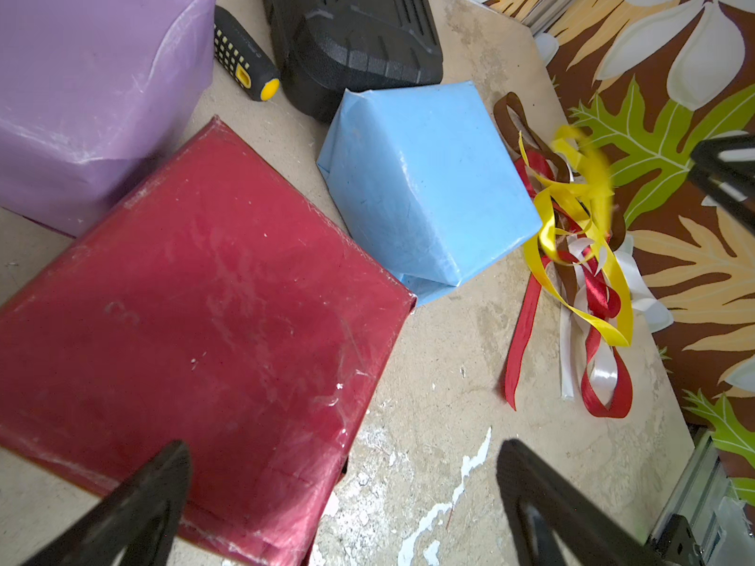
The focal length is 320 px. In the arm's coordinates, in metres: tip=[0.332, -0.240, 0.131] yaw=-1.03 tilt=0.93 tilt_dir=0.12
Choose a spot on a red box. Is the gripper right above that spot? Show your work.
Red box: at (211, 323)
Going straight down, the gripper lands at: (301, 445)
Gap right in the picture ~ -0.040 m
Gap up in the picture ~ 0.043 m
Picture right, in the arm's axes = (cos(yaw), sin(yaw)) = (cos(-1.03), sin(-1.03)) = (0.515, -0.857)
Picture up, in the arm's axes = (-sin(yaw), cos(yaw)) = (0.857, 0.515)
Move = gap right * picture right + gap up * picture up = -0.040 * (0.515, -0.857) + 0.043 * (0.857, 0.515) = (0.016, 0.056) m
New position = tip + move = (0.332, -0.240) + (0.016, 0.056) = (0.348, -0.184) m
Distance to move = sqrt(0.016**2 + 0.056**2) = 0.058 m
Lined up (within 0.02 m)? 0.058 >= 0.02, so no
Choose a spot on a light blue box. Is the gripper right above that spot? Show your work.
Light blue box: at (428, 193)
Going straight down, the gripper lands at: (301, 445)
Gap right in the picture ~ 0.076 m
Gap up in the picture ~ 0.133 m
Picture right, in the arm's axes = (cos(yaw), sin(yaw)) = (cos(-1.03), sin(-1.03)) = (0.515, -0.857)
Picture up, in the arm's axes = (-sin(yaw), cos(yaw)) = (0.857, 0.515)
Move = gap right * picture right + gap up * picture up = 0.076 * (0.515, -0.857) + 0.133 * (0.857, 0.515) = (0.153, 0.003) m
New position = tip + move = (0.332, -0.240) + (0.153, 0.003) = (0.485, -0.237) m
Distance to move = sqrt(0.153**2 + 0.003**2) = 0.153 m
Lined up (within 0.02 m)? 0.153 >= 0.02, so no
